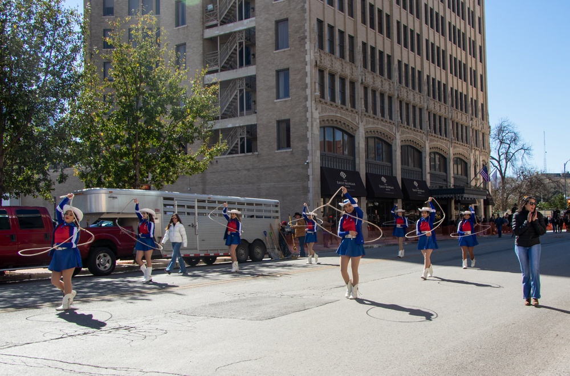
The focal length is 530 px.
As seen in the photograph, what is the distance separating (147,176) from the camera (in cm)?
2594

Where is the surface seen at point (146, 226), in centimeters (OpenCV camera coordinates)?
(-359, 100, 1362)

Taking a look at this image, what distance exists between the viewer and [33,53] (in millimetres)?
19516

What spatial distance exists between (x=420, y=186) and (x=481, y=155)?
744 inches

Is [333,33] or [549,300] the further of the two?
[333,33]

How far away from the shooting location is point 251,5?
118 feet

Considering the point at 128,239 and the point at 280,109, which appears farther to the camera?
the point at 280,109

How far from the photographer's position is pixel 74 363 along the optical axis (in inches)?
229

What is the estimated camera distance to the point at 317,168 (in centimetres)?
3272

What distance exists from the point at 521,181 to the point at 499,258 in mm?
59939

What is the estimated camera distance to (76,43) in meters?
20.9

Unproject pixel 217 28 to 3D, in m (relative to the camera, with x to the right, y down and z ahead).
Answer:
(-4.76, -11.24, 37.03)

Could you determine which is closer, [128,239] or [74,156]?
[128,239]

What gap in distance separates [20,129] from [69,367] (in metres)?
16.6

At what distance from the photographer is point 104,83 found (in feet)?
84.1

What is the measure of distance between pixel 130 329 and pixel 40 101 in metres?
14.8

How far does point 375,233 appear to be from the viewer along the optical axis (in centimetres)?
3500

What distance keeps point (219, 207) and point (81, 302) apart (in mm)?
10649

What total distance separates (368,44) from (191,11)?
1332 cm

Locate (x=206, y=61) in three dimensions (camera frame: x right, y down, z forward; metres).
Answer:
(-5.63, -9.12, 37.75)

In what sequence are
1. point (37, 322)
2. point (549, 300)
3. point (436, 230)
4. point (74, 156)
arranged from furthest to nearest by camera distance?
point (436, 230)
point (74, 156)
point (549, 300)
point (37, 322)

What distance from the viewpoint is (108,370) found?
5.52m

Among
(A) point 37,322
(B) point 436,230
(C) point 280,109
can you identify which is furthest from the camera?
(B) point 436,230
